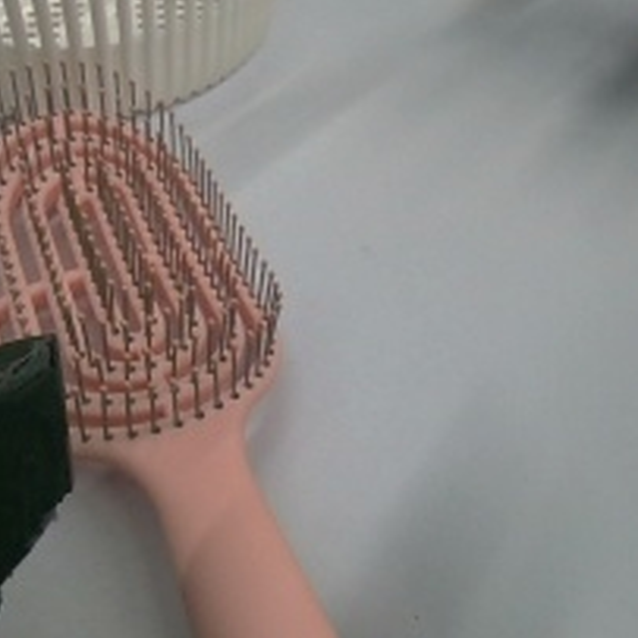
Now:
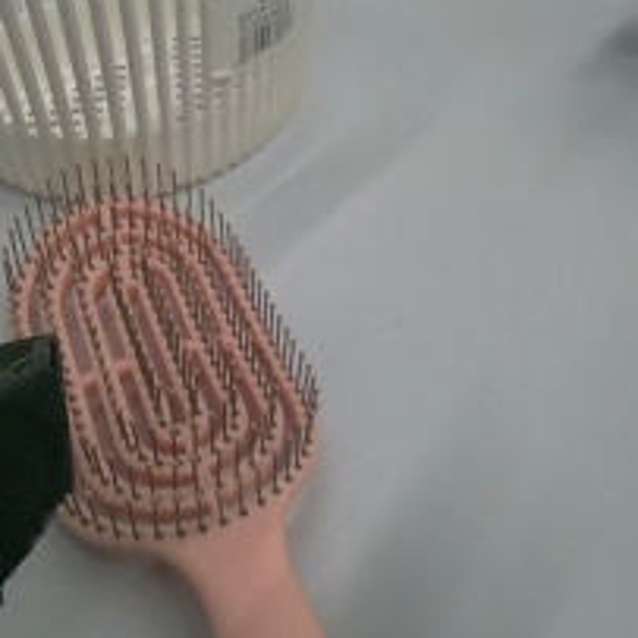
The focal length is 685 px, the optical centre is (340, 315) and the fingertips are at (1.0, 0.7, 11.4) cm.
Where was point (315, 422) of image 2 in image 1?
[277, 335]
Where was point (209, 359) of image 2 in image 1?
[166, 272]
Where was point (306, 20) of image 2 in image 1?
out of view
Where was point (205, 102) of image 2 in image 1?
[168, 17]
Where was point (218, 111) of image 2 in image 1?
[181, 25]
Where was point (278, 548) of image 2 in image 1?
[236, 454]
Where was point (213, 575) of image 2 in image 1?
[167, 477]
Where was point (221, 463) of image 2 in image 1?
[177, 370]
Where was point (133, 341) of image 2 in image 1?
[87, 253]
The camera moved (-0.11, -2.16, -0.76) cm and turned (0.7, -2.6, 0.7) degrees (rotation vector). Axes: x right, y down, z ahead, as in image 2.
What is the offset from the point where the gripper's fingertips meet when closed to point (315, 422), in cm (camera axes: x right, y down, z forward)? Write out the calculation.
Match in image 1: (277, 335)
Lens distortion: small
Without the rotation = (277, 335) rotated by (-0.7, 2.6, -0.7) degrees = (309, 344)
Parallax in y = 344 - 422 = -78 px
Pixels from centre = 344 - 315 = 29 px
Depth = (focal length × move down - pixels from centre × move ahead) / parallax = (685 × (-2.16) - 29 × (-0.76)) / (-78) = (-1479.6 - (-22.04)) / (-78) = -1457.56 / (-78) = 18.7 cm
Right of the camera = (x - centre x) × depth / focal length = (315 - 340) × 18.7 / 685 = -0.7 cm
Down from the camera = (y - centre y) × depth / focal length = (422 - 315) × 18.7 / 685 = 2.9 cm
From the fingertips = (right, down, depth) - fingertips = (-0.7, 2.9, 18.7) - (1.0, 0.7, 11.4) = (-1.7, 2.2, 7.3) cm
Would closing now pinch that exact spot? no
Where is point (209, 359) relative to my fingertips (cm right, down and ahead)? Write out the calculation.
Match in image 1: (166, 272)
Lens distortion: small
Without the rotation = (166, 272) rotated by (-0.7, 2.6, -0.7) degrees = (198, 283)
Parallax in y = 283 - 359 = -76 px
Pixels from centre = 283 - 315 = -32 px
Depth = (focal length × move down - pixels from centre × move ahead) / parallax = (685 × (-2.16) - (-32) × (-0.76)) / (-76) = (-1479.6 - 24.32) / (-76) = -1503.92 / (-76) = 19.8 cm
Right of the camera = (x - centre x) × depth / focal length = (209 - 340) × 19.8 / 685 = -3.8 cm
Down from the camera = (y - centre y) × depth / focal length = (359 - 315) × 19.8 / 685 = 1.3 cm
From the fingertips = (right, down, depth) - fingertips = (-3.8, 1.3, 19.8) - (1.0, 0.7, 11.4) = (-4.8, 0.6, 8.4) cm
Would closing now pinch that exact spot? no
